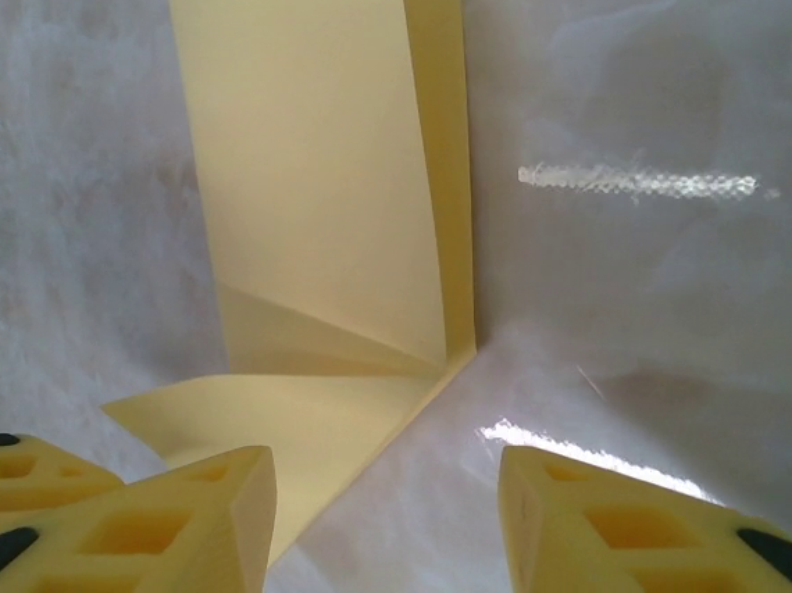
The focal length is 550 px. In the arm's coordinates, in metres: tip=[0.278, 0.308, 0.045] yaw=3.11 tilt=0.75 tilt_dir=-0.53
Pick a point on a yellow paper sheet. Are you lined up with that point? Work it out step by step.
Yellow paper sheet: pixel (318, 34)
Going straight down, the gripper lands at: (489, 409)
Offset right in the image ≈ -0.042 m
Offset up in the image ≈ 0.086 m
Image right, in the arm's axes = (cos(yaw), sin(yaw)) = (cos(3.11), sin(3.11)) = (-1.000, 0.032)
Image up, in the arm's axes = (-sin(yaw), cos(yaw)) = (-0.032, -1.000)
Move = offset right · image right + offset up · image up = -0.042 · (-1.000, 0.032) + 0.086 · (-0.032, -1.000) = (0.039, -0.087) m
New position = tip + move = (0.278, 0.308) + (0.039, -0.087) = (0.317, 0.221) m
Distance to move = √(0.039² + (-0.087)²) = 0.095 m
Lined up (within 0.02 m)? 0.095 ≥ 0.02, so no
